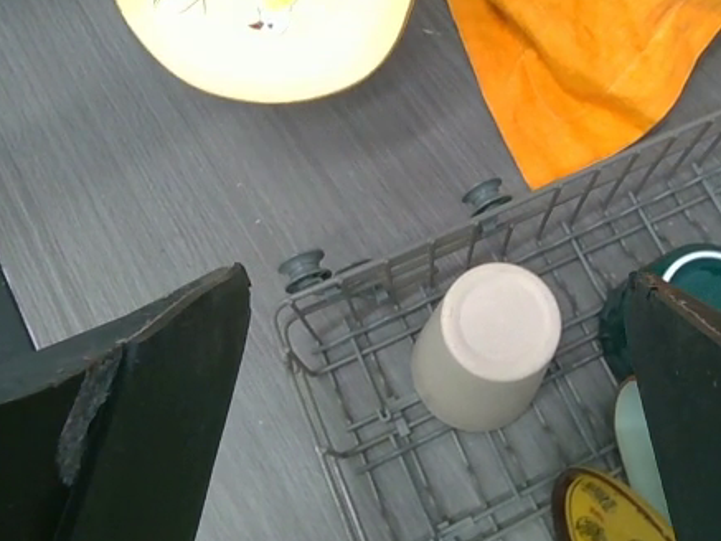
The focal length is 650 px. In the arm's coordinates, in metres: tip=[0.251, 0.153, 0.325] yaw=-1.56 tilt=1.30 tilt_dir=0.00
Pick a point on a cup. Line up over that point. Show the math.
Cup: at (482, 353)
Where the gripper would land: (418, 424)
Error right in the image ≈ 0.029 m
Error up in the image ≈ 0.019 m
Image right, in the arm's axes = (cos(yaw), sin(yaw)) = (cos(-1.56), sin(-1.56)) = (0.011, -1.000)
Image up, in the arm's axes = (-sin(yaw), cos(yaw)) = (1.000, 0.011)
Move = error right × image right + error up × image up = 0.029 × (0.011, -1.000) + 0.019 × (1.000, 0.011) = (0.019, -0.029) m
Goal = tip + move = (0.251, 0.153) + (0.019, -0.029) = (0.270, 0.124) m
Length of the move = √(0.019² + (-0.029)²) = 0.035 m
Lined up already (within 0.02 m)? 0.035 ≥ 0.02, so no
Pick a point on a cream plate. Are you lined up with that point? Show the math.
Cream plate: at (284, 10)
Where the gripper would land: (418, 424)
Error right in the image ≈ -0.091 m
Error up in the image ≈ 0.230 m
Image right, in the arm's axes = (cos(yaw), sin(yaw)) = (cos(-1.56), sin(-1.56)) = (0.011, -1.000)
Image up, in the arm's axes = (-sin(yaw), cos(yaw)) = (1.000, 0.011)
Move = error right × image right + error up × image up = -0.091 × (0.011, -1.000) + 0.230 × (1.000, 0.011) = (0.229, 0.094) m
Goal = tip + move = (0.251, 0.153) + (0.229, 0.094) = (0.480, 0.247) m
Length of the move = √(0.229² + 0.094²) = 0.248 m
Lined up (within 0.02 m)? 0.248 ≥ 0.02, so no
